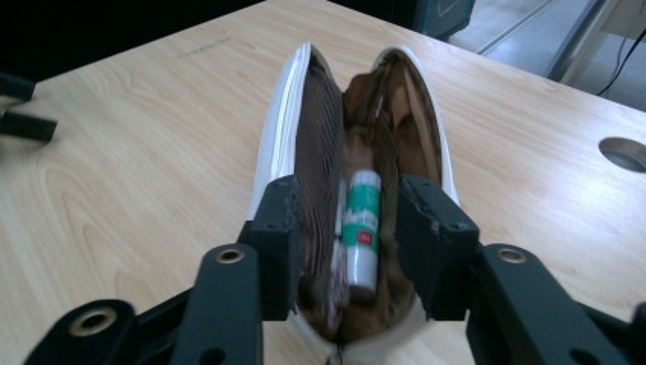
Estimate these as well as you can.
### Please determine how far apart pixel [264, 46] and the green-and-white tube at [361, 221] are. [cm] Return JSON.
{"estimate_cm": 33.0}

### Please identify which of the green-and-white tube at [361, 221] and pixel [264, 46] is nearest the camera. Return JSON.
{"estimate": "green-and-white tube at [361, 221]"}

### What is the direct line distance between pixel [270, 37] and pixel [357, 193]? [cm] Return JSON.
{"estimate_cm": 33.1}

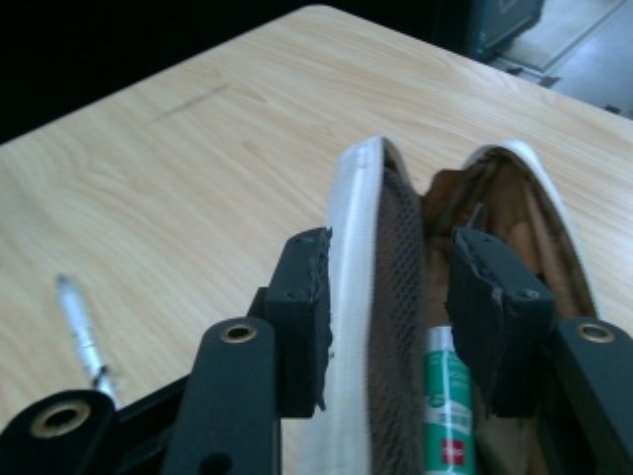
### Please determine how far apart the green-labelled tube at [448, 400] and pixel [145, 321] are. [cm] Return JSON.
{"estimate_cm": 18.3}

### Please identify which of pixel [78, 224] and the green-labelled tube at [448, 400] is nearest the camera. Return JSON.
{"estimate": "green-labelled tube at [448, 400]"}

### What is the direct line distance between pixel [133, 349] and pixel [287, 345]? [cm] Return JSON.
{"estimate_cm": 21.5}

